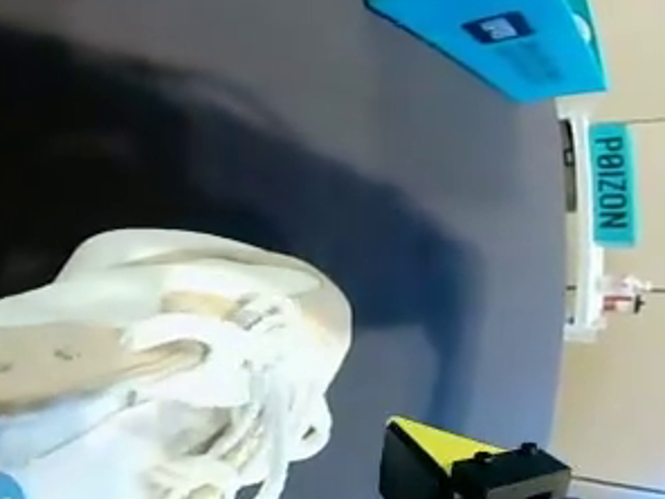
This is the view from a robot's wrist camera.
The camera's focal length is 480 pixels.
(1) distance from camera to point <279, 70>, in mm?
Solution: 257 mm
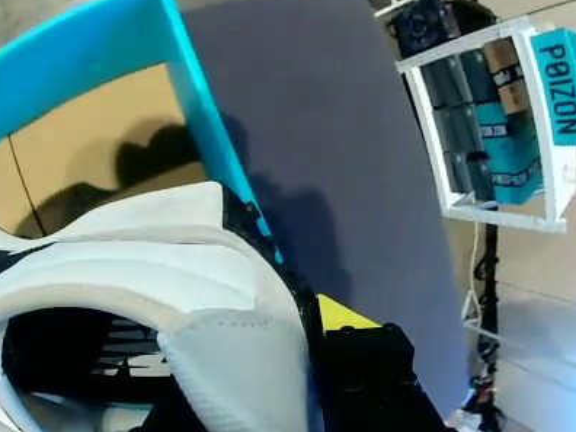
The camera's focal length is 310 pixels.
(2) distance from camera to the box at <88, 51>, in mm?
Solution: 197 mm
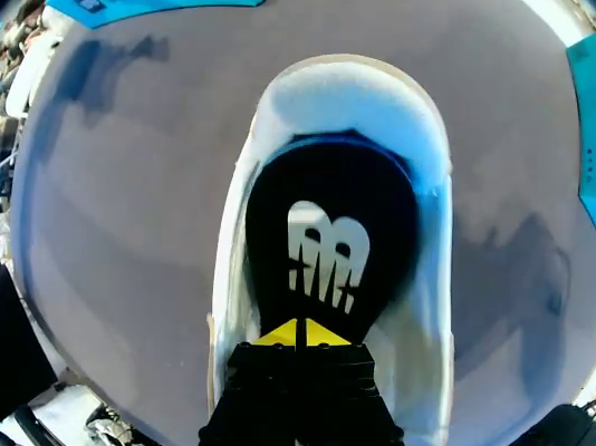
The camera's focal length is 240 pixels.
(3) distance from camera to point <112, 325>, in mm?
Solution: 193 mm
